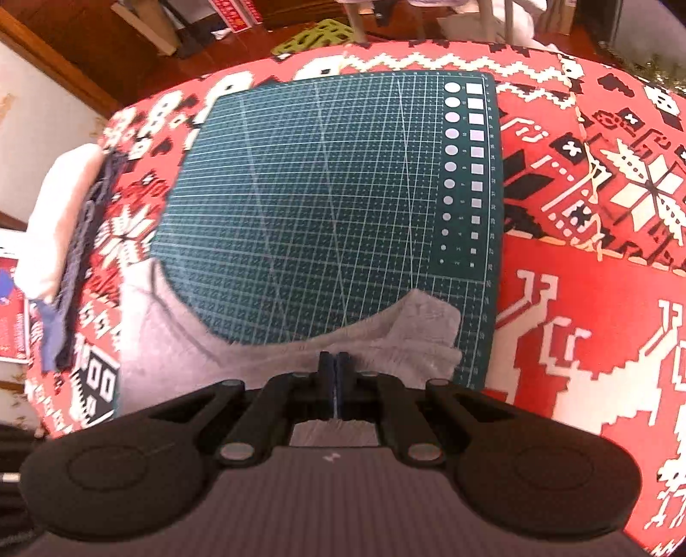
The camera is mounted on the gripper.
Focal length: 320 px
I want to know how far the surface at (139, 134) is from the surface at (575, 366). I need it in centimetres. about 54.7 cm
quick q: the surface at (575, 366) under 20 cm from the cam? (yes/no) yes
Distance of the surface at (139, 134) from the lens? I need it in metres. about 0.369 m
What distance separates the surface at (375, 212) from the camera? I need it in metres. about 0.203 m
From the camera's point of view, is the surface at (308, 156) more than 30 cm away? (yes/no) no
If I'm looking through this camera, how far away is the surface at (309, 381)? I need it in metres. about 0.101 m
